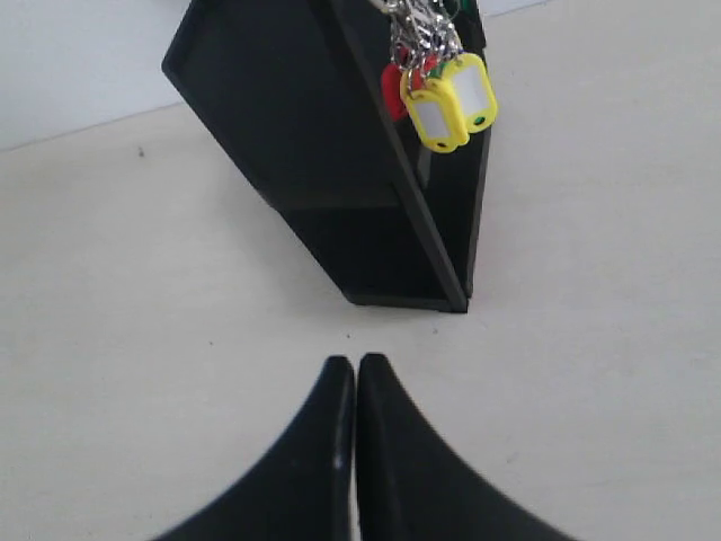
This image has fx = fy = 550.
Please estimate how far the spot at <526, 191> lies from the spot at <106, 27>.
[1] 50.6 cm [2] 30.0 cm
1
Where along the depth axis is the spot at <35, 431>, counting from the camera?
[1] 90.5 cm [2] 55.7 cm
2
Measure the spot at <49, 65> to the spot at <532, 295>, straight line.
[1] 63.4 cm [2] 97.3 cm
1
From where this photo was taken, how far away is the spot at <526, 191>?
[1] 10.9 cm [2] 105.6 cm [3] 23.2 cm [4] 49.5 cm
4
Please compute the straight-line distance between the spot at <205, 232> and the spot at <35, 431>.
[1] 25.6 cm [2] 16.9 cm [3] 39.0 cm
1
